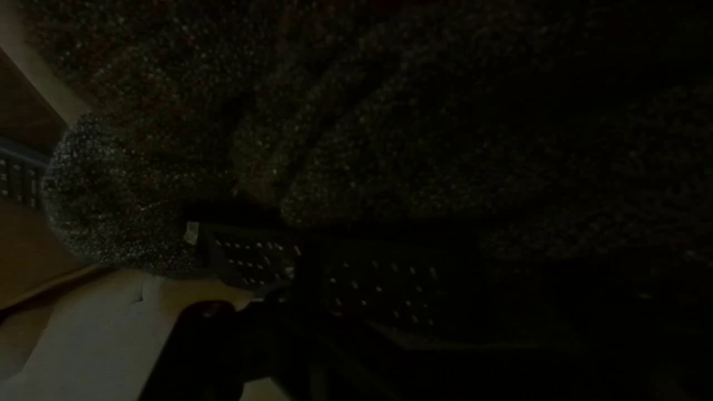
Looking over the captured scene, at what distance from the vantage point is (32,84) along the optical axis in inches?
10.70

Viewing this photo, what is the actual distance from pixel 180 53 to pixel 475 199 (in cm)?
11.7

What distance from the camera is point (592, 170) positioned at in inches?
5.32

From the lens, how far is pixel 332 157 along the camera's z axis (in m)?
0.136

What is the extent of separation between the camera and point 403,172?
135 mm

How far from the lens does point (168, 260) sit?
23.5 centimetres

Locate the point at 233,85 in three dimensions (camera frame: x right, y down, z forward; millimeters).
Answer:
(-47, -44, 152)

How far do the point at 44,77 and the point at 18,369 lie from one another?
26.9 cm

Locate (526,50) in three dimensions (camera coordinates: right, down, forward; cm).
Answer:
(4.6, -4.2, 11.2)

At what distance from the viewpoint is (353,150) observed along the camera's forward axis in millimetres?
132

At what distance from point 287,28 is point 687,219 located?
0.136 m

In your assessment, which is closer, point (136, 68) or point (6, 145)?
point (136, 68)

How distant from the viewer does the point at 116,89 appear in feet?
0.521

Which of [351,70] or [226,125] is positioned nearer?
[351,70]

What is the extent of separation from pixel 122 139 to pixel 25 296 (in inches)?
11.84

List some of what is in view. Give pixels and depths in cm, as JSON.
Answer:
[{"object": "blanket", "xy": [357, 138], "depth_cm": 12.9}]

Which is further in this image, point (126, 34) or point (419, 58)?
point (126, 34)

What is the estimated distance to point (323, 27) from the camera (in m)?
0.119
